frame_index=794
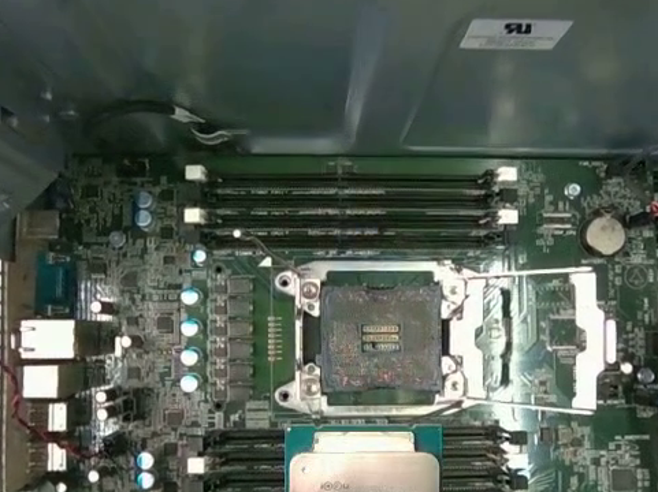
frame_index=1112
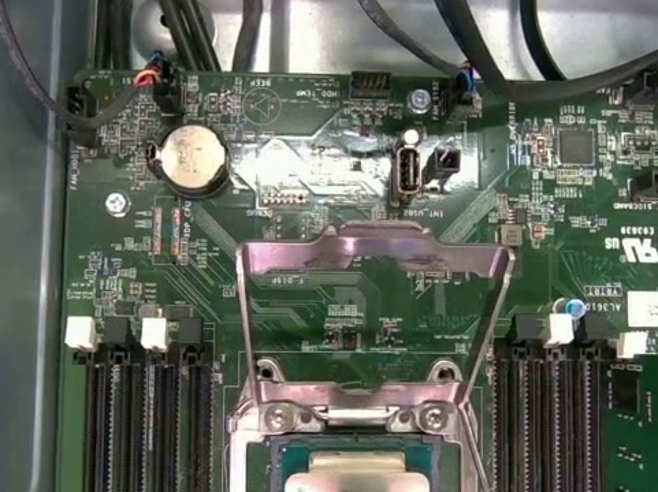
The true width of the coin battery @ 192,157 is 2.3cm.
